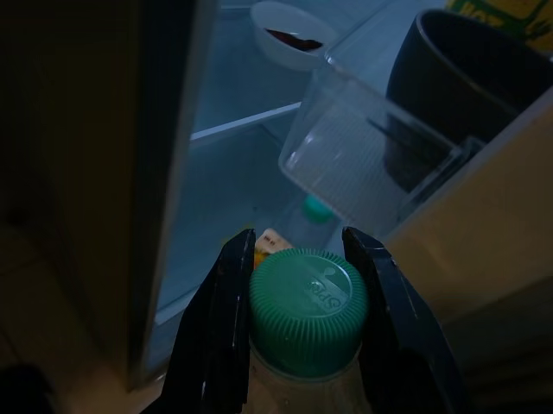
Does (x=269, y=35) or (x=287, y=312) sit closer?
(x=287, y=312)

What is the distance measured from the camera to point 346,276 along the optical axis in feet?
0.266

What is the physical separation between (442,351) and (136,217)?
23.3cm

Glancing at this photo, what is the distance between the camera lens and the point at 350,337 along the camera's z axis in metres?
0.073

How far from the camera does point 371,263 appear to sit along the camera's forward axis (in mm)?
83

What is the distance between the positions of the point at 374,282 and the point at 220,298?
0.113 ft

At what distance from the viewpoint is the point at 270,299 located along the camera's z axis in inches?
3.00

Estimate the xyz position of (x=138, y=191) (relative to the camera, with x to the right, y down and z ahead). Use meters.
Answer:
(-0.094, -0.009, 0.230)

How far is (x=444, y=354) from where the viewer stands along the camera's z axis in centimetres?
6.4

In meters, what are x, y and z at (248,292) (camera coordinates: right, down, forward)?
(-0.007, 0.020, 0.079)

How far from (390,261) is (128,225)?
234 mm

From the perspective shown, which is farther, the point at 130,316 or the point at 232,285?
the point at 130,316

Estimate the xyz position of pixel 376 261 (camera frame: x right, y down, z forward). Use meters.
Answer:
(0.023, 0.013, 0.082)

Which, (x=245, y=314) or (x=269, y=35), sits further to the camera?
(x=269, y=35)

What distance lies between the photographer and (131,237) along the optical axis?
0.277 m

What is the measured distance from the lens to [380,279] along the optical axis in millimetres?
78

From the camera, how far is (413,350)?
0.210 ft

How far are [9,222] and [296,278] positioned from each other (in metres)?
1.011

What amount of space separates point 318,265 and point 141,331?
16.67 inches

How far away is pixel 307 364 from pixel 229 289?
0.075 ft

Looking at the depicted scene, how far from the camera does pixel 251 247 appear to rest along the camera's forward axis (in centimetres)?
9.5
